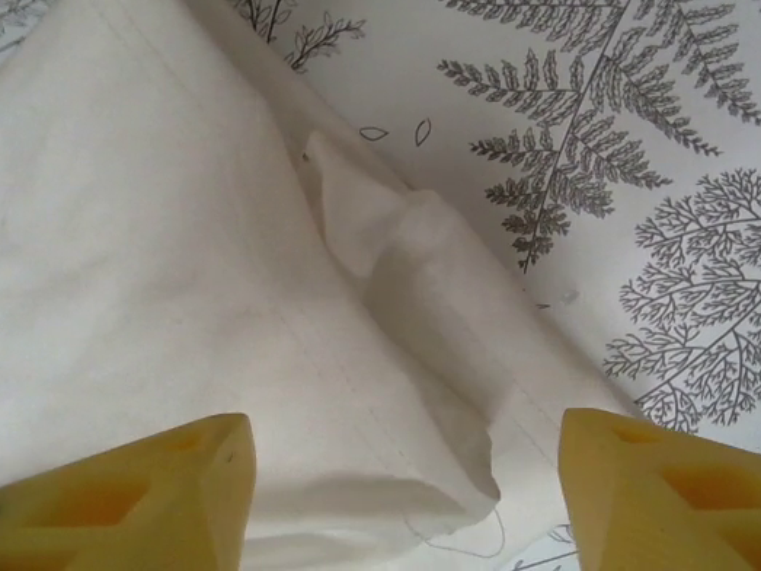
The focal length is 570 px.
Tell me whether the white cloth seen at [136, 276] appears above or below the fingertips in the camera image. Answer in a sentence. The white cloth seen at [136, 276] appears above the fingertips in the camera image.
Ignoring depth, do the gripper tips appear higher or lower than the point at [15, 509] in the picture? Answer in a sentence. The gripper tips are higher in the picture.
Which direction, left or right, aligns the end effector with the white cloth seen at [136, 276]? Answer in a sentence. Relative to the gripper, the white cloth seen at [136, 276] is on the left.
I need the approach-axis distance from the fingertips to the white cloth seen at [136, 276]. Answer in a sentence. Ignoring sideways offset, the white cloth seen at [136, 276] is ahead of the fingertips along the approach axis by 6.1 centimeters.
